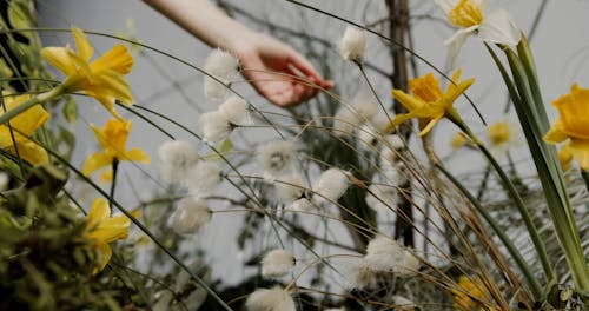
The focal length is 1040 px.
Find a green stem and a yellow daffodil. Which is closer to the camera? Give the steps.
Green stem: pixel (514, 198), depth ≈ 105.0 cm
Yellow daffodil: pixel (93, 72), depth ≈ 89.7 cm
Compare the depths: 89.7 < 105.0
Closer to the camera: yellow daffodil
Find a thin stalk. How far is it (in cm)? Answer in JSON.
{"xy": [498, 233], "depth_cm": 103.7}
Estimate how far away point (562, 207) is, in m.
1.018
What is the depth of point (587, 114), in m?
0.981
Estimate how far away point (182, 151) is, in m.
1.096
